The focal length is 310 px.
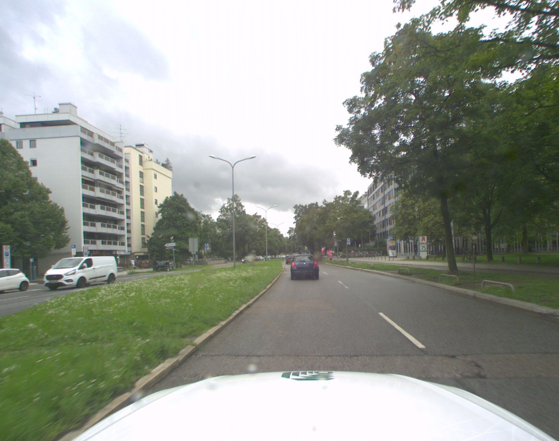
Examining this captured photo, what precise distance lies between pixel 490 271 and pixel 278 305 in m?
13.5

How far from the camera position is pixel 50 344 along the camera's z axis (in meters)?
5.49

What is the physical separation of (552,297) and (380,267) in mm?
17214

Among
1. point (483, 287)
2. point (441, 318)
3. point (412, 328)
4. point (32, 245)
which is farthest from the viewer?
point (32, 245)

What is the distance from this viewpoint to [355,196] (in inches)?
1553

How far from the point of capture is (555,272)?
13.5 m

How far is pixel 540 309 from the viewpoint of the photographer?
6.72m

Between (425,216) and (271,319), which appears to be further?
(425,216)

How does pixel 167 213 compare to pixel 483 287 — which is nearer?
pixel 483 287

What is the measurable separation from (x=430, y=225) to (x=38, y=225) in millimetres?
52801

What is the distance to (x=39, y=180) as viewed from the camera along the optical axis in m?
51.1

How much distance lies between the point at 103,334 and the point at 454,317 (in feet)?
23.6

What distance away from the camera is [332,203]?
160ft

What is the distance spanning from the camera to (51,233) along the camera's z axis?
43494 millimetres

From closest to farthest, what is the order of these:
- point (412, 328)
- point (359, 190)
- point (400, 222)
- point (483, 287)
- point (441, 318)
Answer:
1. point (412, 328)
2. point (441, 318)
3. point (483, 287)
4. point (359, 190)
5. point (400, 222)

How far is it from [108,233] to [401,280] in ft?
177

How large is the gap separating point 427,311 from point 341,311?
7.13ft

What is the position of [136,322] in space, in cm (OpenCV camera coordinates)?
(-285, 205, 640)

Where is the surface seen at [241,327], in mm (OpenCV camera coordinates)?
(-787, 2269, 6618)

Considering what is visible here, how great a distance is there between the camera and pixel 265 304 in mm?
9449

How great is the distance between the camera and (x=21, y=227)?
4255 centimetres

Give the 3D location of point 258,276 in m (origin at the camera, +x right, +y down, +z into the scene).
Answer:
(-1.14, 3.17, 17.67)
